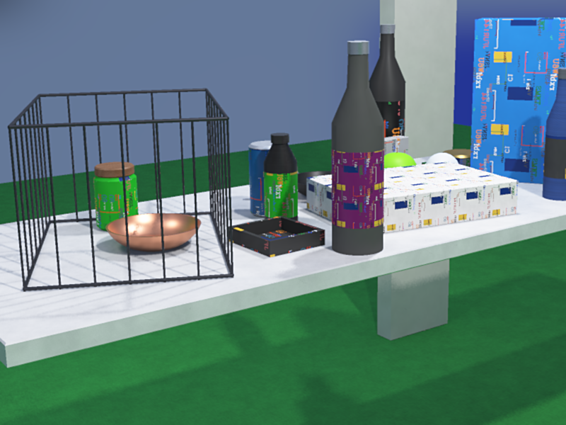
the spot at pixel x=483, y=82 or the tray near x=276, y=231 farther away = the spot at pixel x=483, y=82
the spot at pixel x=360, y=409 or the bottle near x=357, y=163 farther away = the spot at pixel x=360, y=409
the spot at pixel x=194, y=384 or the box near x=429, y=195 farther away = the spot at pixel x=194, y=384
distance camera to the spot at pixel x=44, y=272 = 1.23m
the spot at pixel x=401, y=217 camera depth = 1.41m
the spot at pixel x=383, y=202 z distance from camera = 1.29m
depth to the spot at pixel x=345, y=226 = 1.28m
